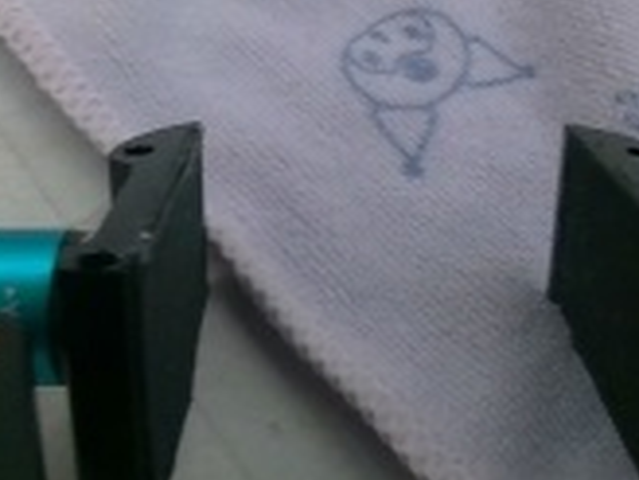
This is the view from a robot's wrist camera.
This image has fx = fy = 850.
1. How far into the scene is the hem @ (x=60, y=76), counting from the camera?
It's about 4.2 inches away.
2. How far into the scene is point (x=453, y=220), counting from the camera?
It's about 4.0 inches away.
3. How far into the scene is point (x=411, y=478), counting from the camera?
It's about 4.0 inches away.
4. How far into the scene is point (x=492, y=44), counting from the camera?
It's about 4.7 inches away.
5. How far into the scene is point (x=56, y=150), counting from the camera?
It's about 4.5 inches away.
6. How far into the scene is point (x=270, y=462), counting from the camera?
It's about 3.9 inches away.
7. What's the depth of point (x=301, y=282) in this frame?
Approximately 3.8 inches.
